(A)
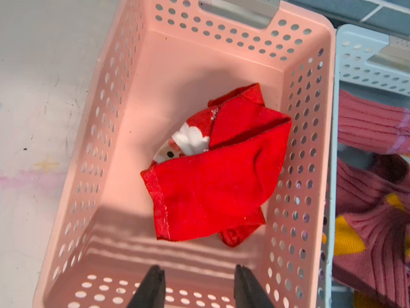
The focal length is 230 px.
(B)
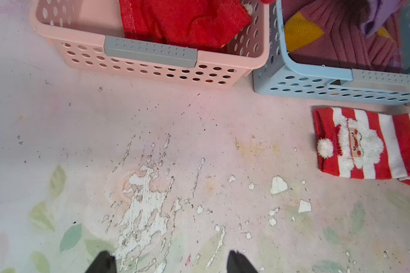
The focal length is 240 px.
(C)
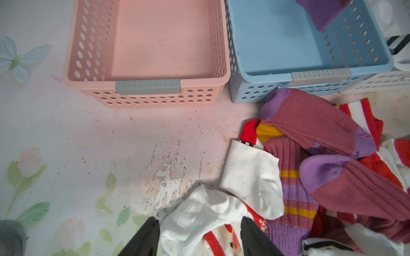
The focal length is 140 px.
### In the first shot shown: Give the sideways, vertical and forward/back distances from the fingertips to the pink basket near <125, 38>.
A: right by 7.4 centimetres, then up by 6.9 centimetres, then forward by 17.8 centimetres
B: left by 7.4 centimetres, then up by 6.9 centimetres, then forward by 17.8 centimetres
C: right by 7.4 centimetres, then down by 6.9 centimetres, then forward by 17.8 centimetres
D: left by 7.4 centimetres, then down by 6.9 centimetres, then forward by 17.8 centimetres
B: left by 7.4 centimetres, then up by 6.9 centimetres, then forward by 17.8 centimetres

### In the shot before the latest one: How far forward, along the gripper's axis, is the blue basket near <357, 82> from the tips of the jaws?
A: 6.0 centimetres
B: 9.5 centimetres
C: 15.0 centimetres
C: 15.0 centimetres

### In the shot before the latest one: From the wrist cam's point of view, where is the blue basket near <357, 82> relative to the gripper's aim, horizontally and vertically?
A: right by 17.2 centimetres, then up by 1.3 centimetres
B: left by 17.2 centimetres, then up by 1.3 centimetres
A: right by 17.2 centimetres, then up by 1.3 centimetres

